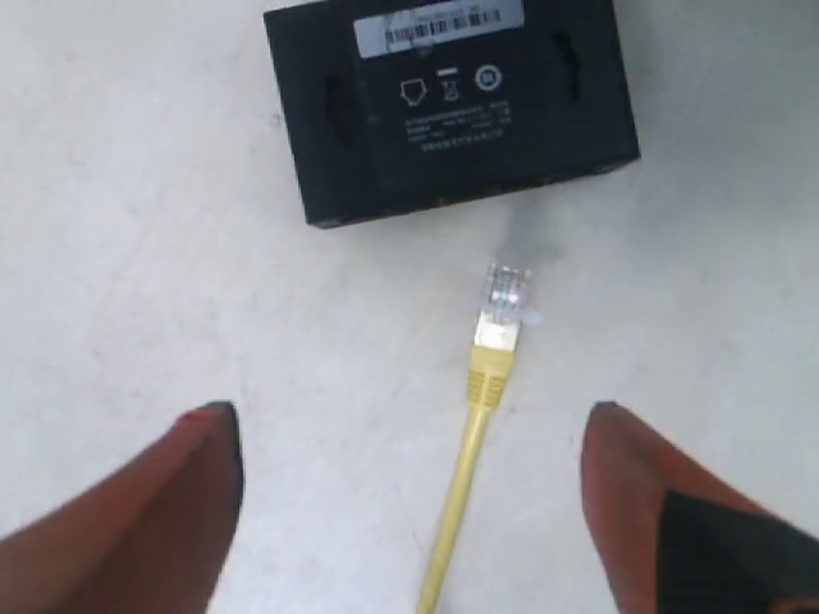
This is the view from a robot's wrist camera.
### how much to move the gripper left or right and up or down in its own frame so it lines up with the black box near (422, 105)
0.002 m to the right, then 0.058 m up

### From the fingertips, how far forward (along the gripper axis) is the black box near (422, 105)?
0.054 m

